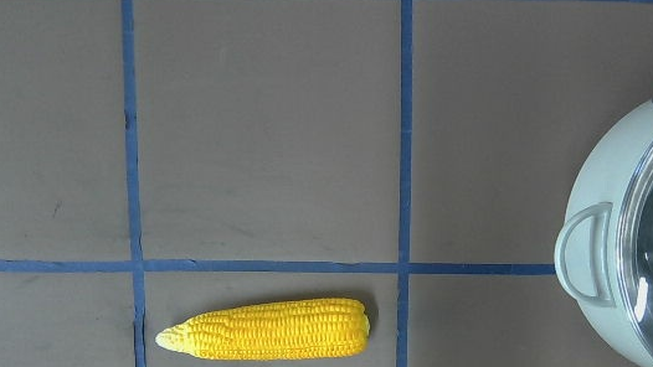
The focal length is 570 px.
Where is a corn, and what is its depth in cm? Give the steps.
Position in the image: (266, 330)
Opposite edges: (155, 337), (370, 325)
Apparent span = √((370 − 155)² + (337 − 325)²) = 215 px
Physical span ≈ 18.7 cm
Depth = focal length × physical span ÷ apparent span = 570 × 18.7 ÷ 215 = 49.6 cm
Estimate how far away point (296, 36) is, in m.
0.49
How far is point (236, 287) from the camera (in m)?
0.52
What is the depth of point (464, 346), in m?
0.53
